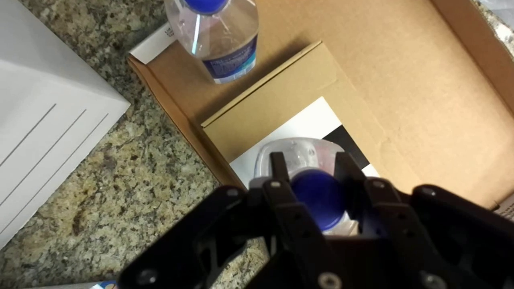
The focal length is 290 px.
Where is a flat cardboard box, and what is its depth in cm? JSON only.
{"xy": [277, 108], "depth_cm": 32.1}
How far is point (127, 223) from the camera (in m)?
0.351
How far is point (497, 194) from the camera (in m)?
0.360
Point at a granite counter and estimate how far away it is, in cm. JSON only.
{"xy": [121, 192], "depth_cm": 34.9}
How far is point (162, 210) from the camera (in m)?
0.352
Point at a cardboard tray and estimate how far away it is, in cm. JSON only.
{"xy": [417, 52], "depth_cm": 35.0}
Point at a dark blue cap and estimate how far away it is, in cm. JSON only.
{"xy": [319, 198], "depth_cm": 14.4}
